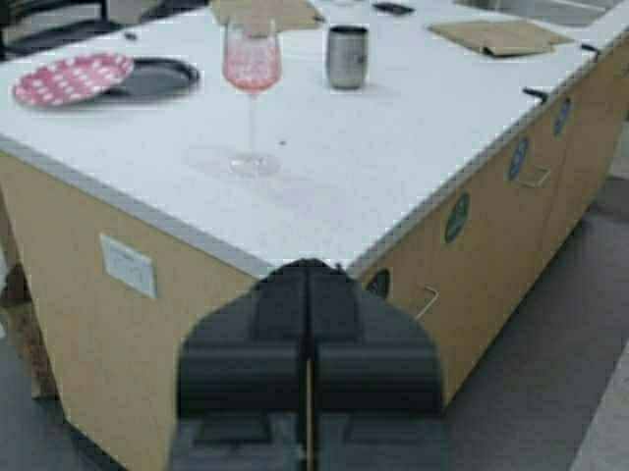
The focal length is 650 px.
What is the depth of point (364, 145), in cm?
102.7
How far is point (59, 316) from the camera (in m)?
1.273
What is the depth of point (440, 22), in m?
1.632
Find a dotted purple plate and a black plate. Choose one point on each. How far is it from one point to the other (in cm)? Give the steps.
Dotted purple plate: pixel (77, 78), depth ≈ 119.2 cm
Black plate: pixel (155, 78), depth ≈ 123.6 cm
Difference across the image ≈ 13.5 cm
Depth difference = 123.6 − 119.2 = 4.4 cm
Total distance = √(difference across the image² + depth difference²) = √(13.5² + 4.4²) = 14.2 cm
